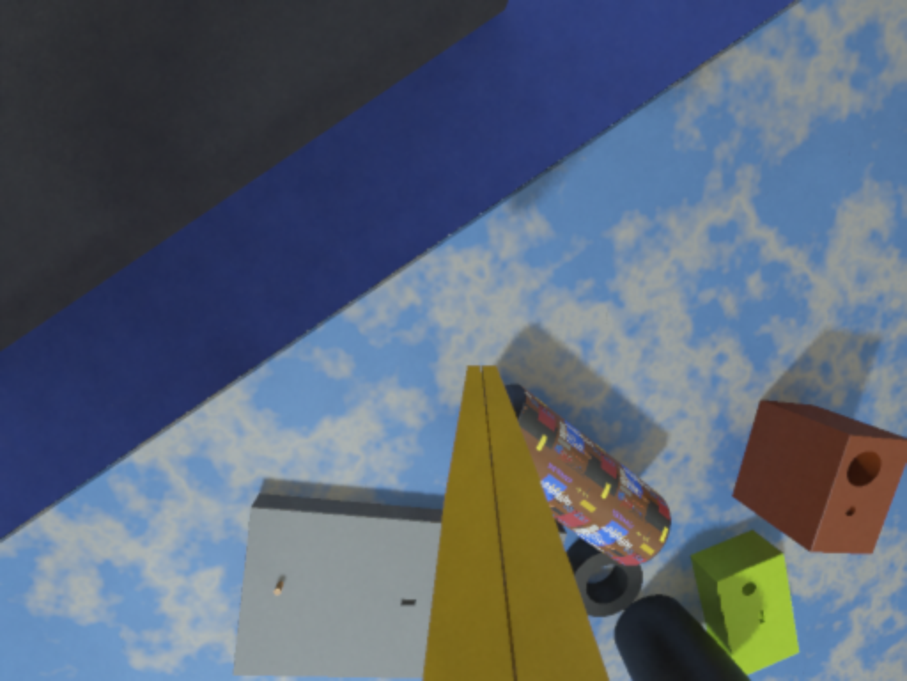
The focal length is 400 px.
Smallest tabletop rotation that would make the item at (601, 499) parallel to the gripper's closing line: 40°
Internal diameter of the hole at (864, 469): 24 mm
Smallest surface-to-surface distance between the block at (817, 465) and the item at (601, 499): 82 mm
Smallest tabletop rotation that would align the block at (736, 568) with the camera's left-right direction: 71°
